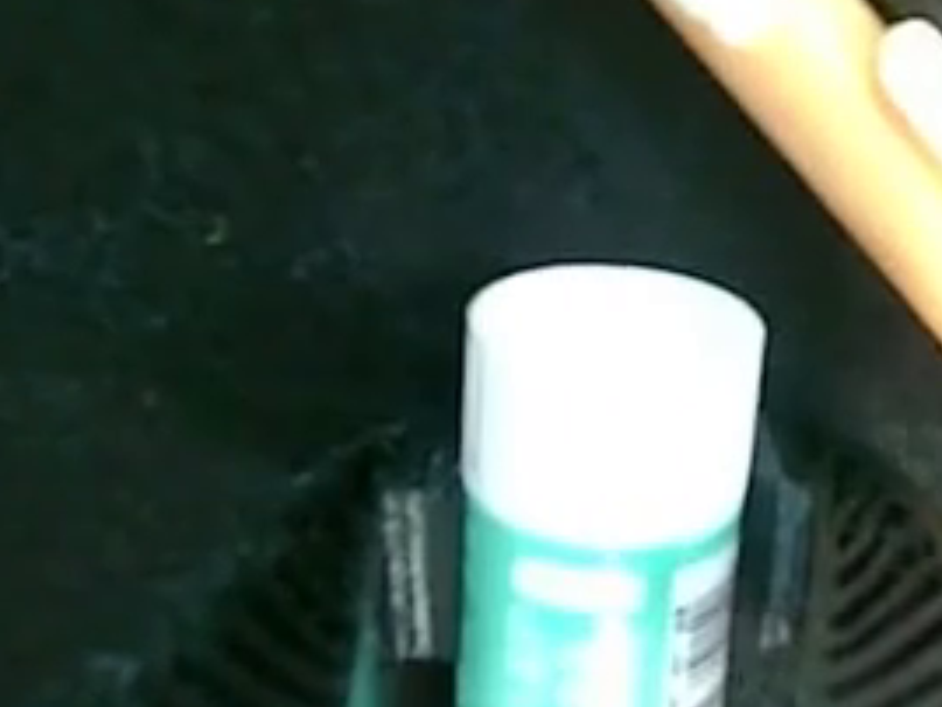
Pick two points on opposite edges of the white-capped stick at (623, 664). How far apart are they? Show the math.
Physical span ≈ 2.0 cm
Opposite edges: (461, 658), (727, 669)
Apparent span = sqrt((727 - 461)^2 + (669 - 658)^2) = 266 px
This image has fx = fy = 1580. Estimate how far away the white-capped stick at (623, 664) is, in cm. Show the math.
Distance from the camera = focal length * physical span / apparent span = 1580 * 2.0 / 266 = 11.9 cm
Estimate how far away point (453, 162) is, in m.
0.12
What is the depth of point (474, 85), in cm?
12.1
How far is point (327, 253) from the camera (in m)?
0.12
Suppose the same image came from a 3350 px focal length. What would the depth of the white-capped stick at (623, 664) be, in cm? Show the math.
Distance from the camera = focal length * physical span / apparent span = 3350 * 2.0 / 266 = 25.2 cm
